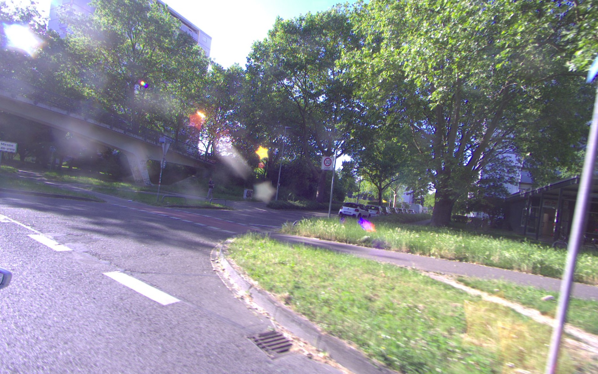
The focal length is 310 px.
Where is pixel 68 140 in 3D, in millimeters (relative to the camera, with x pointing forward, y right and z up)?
(41880, -31567, 7220)

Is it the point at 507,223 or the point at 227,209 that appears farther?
the point at 507,223

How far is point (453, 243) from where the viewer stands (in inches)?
357

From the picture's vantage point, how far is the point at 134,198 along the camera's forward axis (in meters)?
16.9

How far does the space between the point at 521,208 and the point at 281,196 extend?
26265 millimetres

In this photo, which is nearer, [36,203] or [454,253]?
[454,253]

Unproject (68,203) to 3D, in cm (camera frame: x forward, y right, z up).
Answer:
(1175, -887, -31)

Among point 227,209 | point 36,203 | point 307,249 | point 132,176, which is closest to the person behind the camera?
point 307,249

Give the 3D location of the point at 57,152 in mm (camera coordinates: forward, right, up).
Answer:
(40381, -31860, 5410)

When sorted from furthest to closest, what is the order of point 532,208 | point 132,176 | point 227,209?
point 132,176
point 532,208
point 227,209

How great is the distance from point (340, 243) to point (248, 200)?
21300mm

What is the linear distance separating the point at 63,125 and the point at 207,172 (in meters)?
16.4

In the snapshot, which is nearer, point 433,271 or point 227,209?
point 433,271

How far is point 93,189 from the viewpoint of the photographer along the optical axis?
768 inches

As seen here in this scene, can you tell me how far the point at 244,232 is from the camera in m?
10.3

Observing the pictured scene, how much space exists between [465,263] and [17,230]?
10.5 metres

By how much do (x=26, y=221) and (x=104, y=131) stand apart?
23651 mm

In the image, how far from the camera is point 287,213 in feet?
78.3

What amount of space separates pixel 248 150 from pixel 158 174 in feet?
37.0

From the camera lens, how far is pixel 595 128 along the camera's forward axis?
8.12 ft

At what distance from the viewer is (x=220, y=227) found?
10.7m

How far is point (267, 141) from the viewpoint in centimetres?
3656

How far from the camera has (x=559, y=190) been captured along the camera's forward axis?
19071mm
